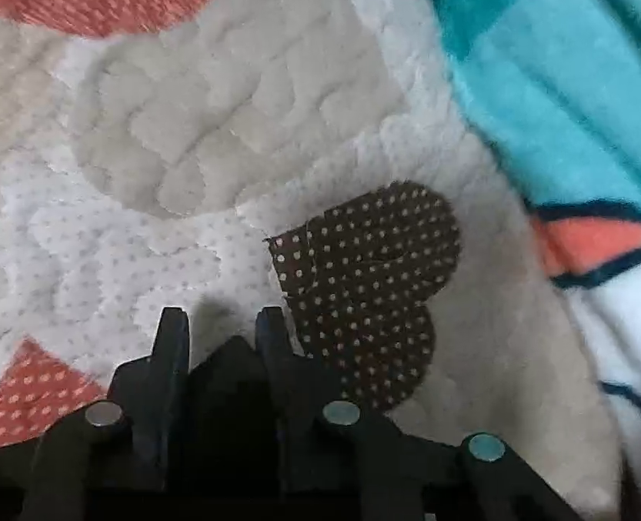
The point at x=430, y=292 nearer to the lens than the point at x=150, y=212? Nope
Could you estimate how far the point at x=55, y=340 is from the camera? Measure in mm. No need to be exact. 128 mm
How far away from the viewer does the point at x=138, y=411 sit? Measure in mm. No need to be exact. 81 mm
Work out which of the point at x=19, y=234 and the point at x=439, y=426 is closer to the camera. The point at x=19, y=234
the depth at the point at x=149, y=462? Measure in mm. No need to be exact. 70 mm
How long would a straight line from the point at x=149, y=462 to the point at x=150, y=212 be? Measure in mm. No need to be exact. 93 mm
